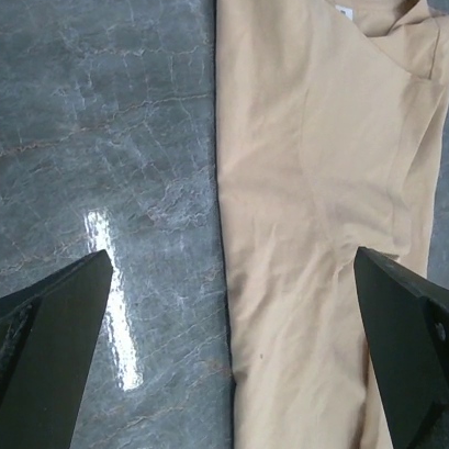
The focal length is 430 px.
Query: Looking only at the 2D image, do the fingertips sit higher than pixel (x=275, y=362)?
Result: yes
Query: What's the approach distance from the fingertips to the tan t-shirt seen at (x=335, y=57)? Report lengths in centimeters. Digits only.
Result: 23.1
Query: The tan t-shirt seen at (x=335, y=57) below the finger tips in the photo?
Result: no
